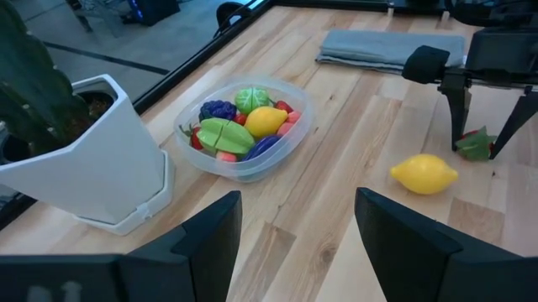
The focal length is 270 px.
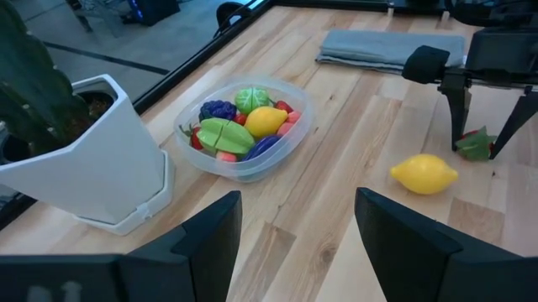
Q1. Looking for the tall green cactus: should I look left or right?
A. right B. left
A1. B. left

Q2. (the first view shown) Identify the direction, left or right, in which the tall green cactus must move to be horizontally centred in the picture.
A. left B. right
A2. B. right

